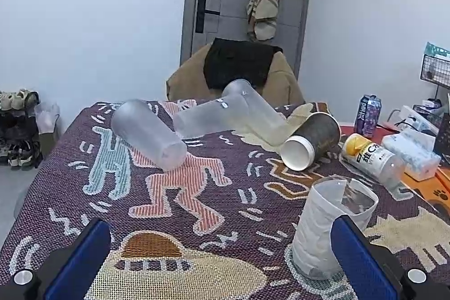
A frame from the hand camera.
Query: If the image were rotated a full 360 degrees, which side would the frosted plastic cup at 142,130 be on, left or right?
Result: Left.
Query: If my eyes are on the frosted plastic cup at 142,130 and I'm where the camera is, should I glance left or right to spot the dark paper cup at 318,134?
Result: Right.
